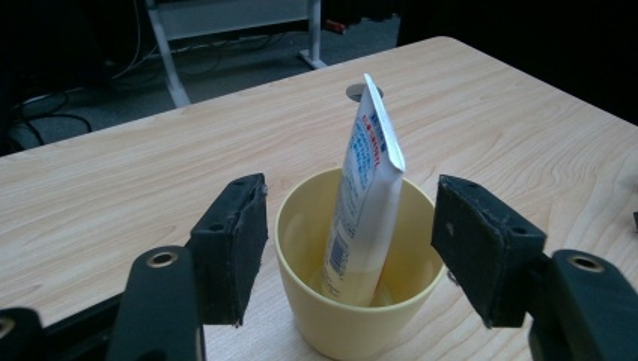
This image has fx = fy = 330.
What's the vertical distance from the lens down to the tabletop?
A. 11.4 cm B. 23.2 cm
B

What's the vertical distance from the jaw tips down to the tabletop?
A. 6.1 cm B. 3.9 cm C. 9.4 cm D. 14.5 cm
D

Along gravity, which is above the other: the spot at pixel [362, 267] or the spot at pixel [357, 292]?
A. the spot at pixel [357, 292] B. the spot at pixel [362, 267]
B

